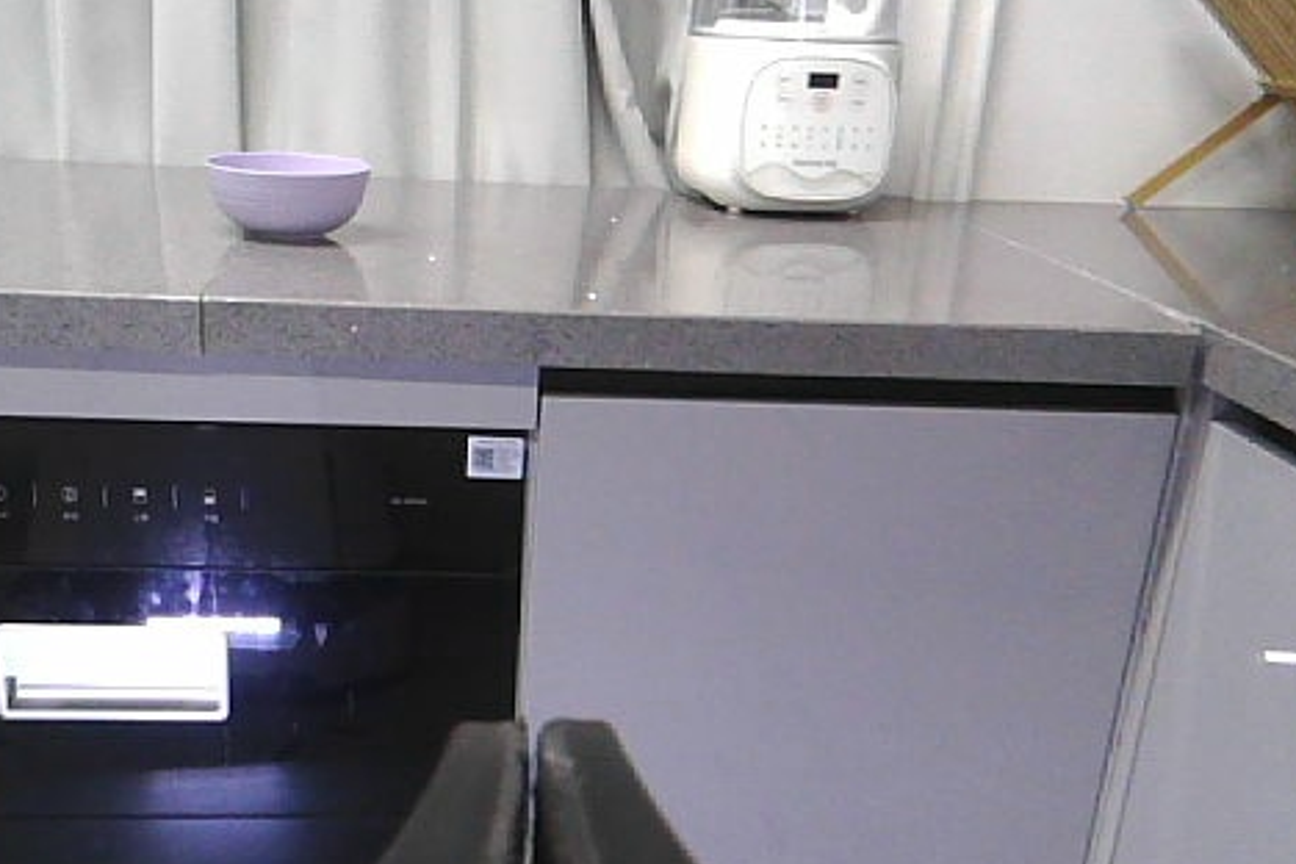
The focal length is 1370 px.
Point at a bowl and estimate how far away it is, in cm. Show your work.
Pixel: (281, 192)
Edges: (214, 196), (361, 196)
Size in the image = 361 - 214 = 147 px
Real size ≈ 11.3 cm
Distance from the camera = focal length × real size / size in the image = 1370 × 11.3 / 147 = 105.3 cm
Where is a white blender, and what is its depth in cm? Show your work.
Pixel: (793, 45)
Edges: (691, 27), (895, 38)
Size in the image = √((895 - 691)² + (38 - 27)²) = 204 px
Real size ≈ 19.8 cm
Distance from the camera = focal length × real size / size in the image = 1370 × 19.8 / 204 = 133.0 cm
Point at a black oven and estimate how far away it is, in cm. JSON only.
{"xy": [48, 718], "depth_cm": 100.9}
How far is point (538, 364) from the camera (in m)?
0.928
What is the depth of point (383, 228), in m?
1.177
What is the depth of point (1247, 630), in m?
0.910
